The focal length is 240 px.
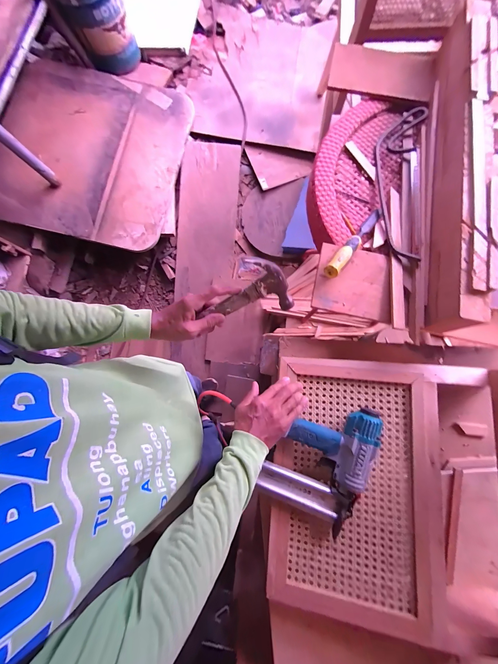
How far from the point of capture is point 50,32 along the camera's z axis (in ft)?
4.018

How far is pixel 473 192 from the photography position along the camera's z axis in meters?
0.439

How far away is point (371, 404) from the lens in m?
0.502

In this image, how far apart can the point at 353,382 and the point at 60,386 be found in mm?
495

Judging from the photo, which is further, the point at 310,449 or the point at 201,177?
the point at 201,177

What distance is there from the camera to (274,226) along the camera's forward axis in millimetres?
1314

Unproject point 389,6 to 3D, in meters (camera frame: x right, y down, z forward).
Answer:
(0.618, -1.439, 1.075)

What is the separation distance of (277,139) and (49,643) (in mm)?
1733

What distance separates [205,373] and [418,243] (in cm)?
113.9

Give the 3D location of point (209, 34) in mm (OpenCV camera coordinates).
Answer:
(-246, -1858, 1523)

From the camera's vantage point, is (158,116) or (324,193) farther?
(158,116)

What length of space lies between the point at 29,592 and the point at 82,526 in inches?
2.13

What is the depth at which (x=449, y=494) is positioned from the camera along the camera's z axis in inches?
20.38

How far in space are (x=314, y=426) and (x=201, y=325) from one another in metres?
0.300

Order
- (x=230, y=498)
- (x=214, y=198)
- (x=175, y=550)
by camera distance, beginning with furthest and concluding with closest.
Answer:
(x=214, y=198), (x=230, y=498), (x=175, y=550)

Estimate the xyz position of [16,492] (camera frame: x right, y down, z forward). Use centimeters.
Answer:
(-18.9, 13.1, 19.8)

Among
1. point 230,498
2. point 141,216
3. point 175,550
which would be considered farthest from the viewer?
point 141,216

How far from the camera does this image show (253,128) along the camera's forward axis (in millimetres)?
1301

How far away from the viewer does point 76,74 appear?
3.946ft

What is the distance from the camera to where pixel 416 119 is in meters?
0.592

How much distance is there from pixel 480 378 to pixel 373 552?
38.4 cm

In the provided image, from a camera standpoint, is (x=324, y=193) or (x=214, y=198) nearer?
(x=324, y=193)

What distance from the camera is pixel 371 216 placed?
1.828 ft
